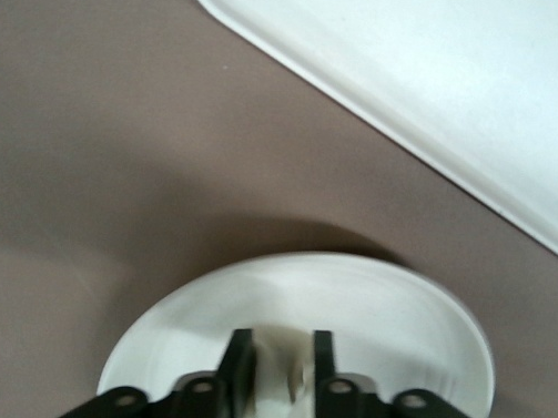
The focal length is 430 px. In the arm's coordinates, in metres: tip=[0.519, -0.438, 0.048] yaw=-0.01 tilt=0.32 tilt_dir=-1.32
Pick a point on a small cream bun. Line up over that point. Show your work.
Small cream bun: at (281, 380)
Where the gripper would land: (281, 372)
Gap right in the image ≈ 0.000 m
Gap up in the image ≈ 0.003 m
Image right, in the arm's axes = (cos(yaw), sin(yaw)) = (cos(-0.01), sin(-0.01)) = (1.000, -0.010)
Image up, in the arm's axes = (-sin(yaw), cos(yaw)) = (0.010, 1.000)
Move = gap right × image right + gap up × image up = 0.000 × (1.000, -0.010) + 0.003 × (0.010, 1.000) = (0.000, 0.003) m
Goal = tip + move = (0.519, -0.438) + (0.000, 0.003) = (0.519, -0.435) m
Distance to move = √(0.000² + 0.003²) = 0.003 m
Lined up to begin with (within 0.02 m)? 0.003 < 0.02, so yes
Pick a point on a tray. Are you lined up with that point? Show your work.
Tray: at (449, 61)
Where the gripper would land: (281, 372)
Gap right in the image ≈ 0.072 m
Gap up in the image ≈ 0.109 m
Image right, in the arm's axes = (cos(yaw), sin(yaw)) = (cos(-0.01), sin(-0.01)) = (1.000, -0.010)
Image up, in the arm's axes = (-sin(yaw), cos(yaw)) = (0.010, 1.000)
Move = gap right × image right + gap up × image up = 0.072 × (1.000, -0.010) + 0.109 × (0.010, 1.000) = (0.073, 0.108) m
Goal = tip + move = (0.519, -0.438) + (0.073, 0.108) = (0.592, -0.330) m
Distance to move = √(0.073² + 0.108²) = 0.130 m
Lined up (within 0.02 m)? 0.130 ≥ 0.02, so no
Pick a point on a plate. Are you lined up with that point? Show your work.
Plate: at (394, 305)
Where the gripper would land: (281, 372)
Gap right in the image ≈ 0.050 m
Gap up in the image ≈ 0.009 m
Image right, in the arm's axes = (cos(yaw), sin(yaw)) = (cos(-0.01), sin(-0.01)) = (1.000, -0.010)
Image up, in the arm's axes = (-sin(yaw), cos(yaw)) = (0.010, 1.000)
Move = gap right × image right + gap up × image up = 0.050 × (1.000, -0.010) + 0.009 × (0.010, 1.000) = (0.050, 0.008) m
Goal = tip + move = (0.519, -0.438) + (0.050, 0.008) = (0.569, -0.430) m
Distance to move = √(0.050² + 0.008²) = 0.051 m
Lined up (within 0.02 m)? 0.051 ≥ 0.02, so no
